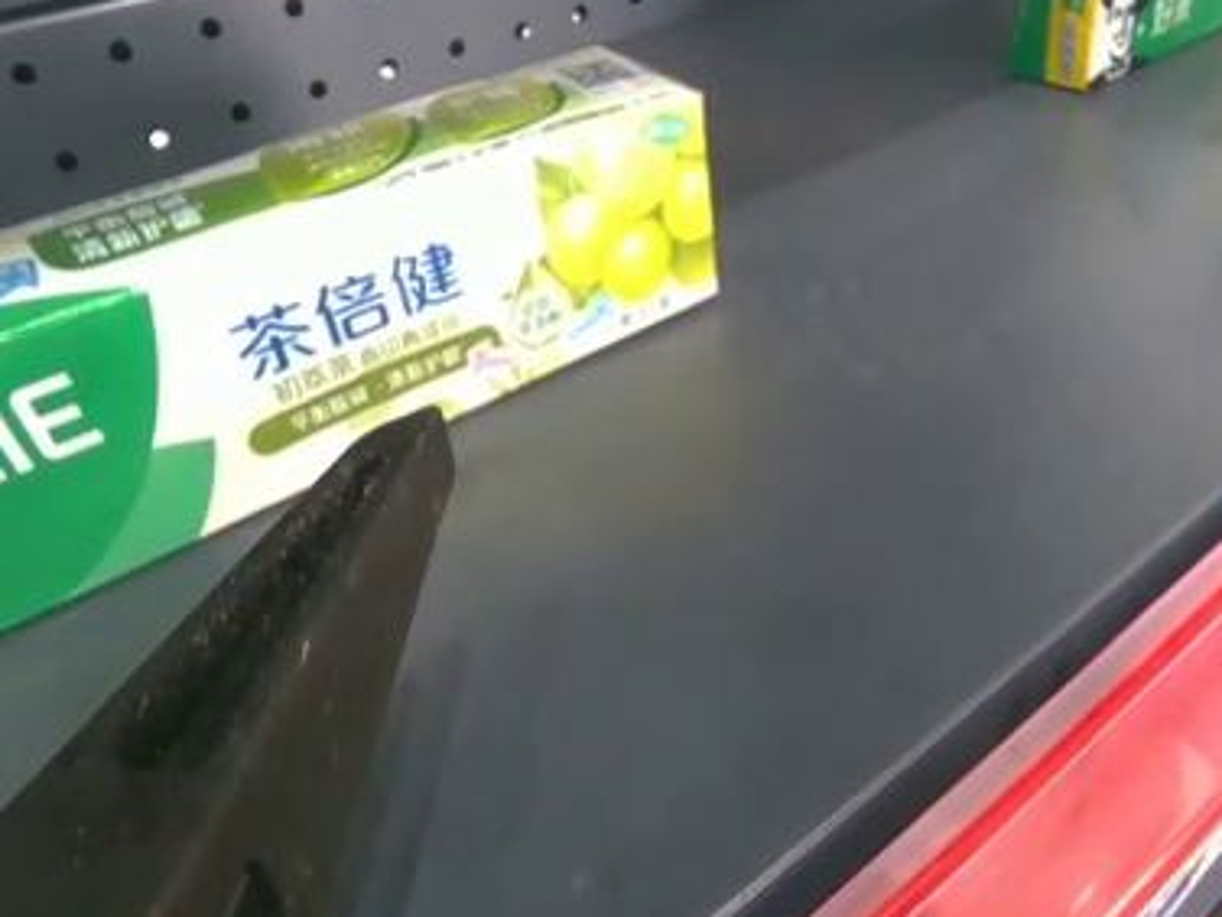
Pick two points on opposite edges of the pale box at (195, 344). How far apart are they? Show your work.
Physical span ≈ 6.2 cm
Edges: (139, 189), (256, 510)
Span in pixels = √((256 − 139)² + (510 − 189)²) = 342 px
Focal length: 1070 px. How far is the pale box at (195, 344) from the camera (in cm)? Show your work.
Depth = focal length × physical span ÷ span in pixels = 1070 × 6.2 ÷ 342 = 19.4 cm
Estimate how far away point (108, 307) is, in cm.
17.9
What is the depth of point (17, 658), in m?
0.188
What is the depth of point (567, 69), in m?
0.236
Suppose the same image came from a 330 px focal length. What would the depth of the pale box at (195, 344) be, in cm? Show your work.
Depth = focal length × physical span ÷ span in pixels = 330 × 6.2 ÷ 342 = 6.0 cm
